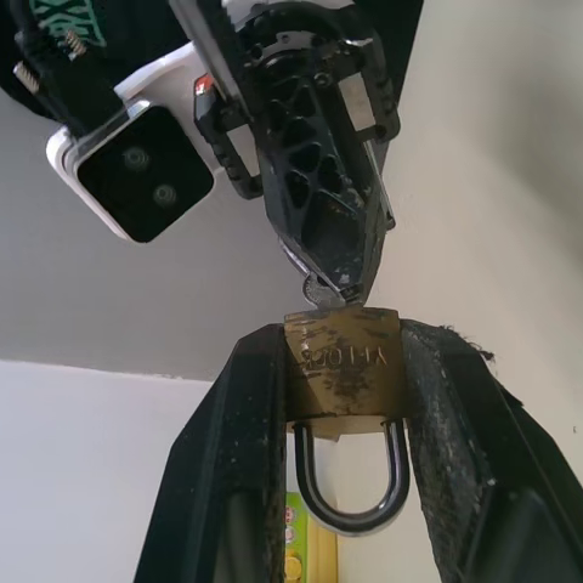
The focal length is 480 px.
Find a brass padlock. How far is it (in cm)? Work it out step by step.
Location: (345, 371)
Edges: (340, 308), (355, 535)
Apparent span = √((355 - 340)² + (535 - 308)²) = 227 px
Actual span ≈ 4.5 cm
Depth = focal length · actual span / apparent span = 480 · 4.5 / 227 = 9.5 cm
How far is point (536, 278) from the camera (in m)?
0.244
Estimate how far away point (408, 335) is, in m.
0.091
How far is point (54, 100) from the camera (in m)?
0.149
